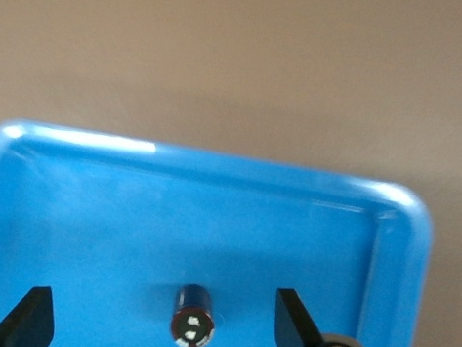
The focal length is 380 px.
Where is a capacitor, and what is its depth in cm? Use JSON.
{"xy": [191, 327], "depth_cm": 25.3}
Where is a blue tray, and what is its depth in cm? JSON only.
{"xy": [113, 221], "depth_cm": 30.0}
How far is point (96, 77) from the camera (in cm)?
29.6
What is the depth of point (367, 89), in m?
0.290
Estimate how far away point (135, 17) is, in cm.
29.3
